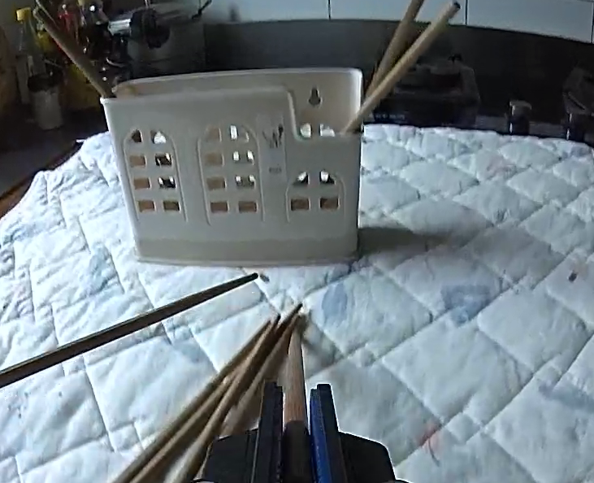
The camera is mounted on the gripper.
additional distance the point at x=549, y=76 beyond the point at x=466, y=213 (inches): 23.3
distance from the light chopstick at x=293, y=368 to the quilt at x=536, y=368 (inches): 6.2
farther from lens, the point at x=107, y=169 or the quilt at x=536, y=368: point at x=107, y=169
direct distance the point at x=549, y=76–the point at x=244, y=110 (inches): 40.1
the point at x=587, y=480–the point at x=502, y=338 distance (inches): 4.7
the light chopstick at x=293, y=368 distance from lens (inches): 11.4
